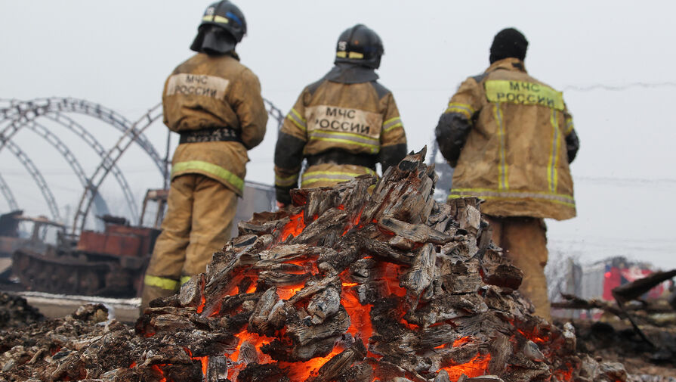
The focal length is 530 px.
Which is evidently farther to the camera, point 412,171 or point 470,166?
point 470,166

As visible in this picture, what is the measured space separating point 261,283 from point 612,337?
4.40m

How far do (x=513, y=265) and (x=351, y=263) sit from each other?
0.91 m

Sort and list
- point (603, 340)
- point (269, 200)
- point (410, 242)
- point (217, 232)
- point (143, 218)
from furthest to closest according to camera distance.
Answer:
point (143, 218) → point (269, 200) → point (603, 340) → point (217, 232) → point (410, 242)

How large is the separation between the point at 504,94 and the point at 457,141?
534 millimetres

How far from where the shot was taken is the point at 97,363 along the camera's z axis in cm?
186

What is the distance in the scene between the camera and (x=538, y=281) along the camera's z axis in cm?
417

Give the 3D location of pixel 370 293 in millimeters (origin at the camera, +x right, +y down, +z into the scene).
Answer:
(121, 380, 1989)

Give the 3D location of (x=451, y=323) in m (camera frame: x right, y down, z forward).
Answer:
(0.43, 0.50, 2.01)

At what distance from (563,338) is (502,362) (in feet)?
2.09

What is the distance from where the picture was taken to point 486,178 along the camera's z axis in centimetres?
424

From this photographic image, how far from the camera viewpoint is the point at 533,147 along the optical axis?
14.0 ft

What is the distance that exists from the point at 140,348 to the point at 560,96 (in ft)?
12.9

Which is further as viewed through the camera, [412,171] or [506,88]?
[506,88]

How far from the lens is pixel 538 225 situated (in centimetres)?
433

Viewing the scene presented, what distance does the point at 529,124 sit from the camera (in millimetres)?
4309

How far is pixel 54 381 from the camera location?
191cm

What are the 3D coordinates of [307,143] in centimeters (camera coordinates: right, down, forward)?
(-26, -40, 444)

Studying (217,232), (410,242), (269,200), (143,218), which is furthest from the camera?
(143,218)

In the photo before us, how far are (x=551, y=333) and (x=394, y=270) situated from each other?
1.00 metres

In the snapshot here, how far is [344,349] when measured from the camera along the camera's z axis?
1.83 metres

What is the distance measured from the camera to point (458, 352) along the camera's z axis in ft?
6.42
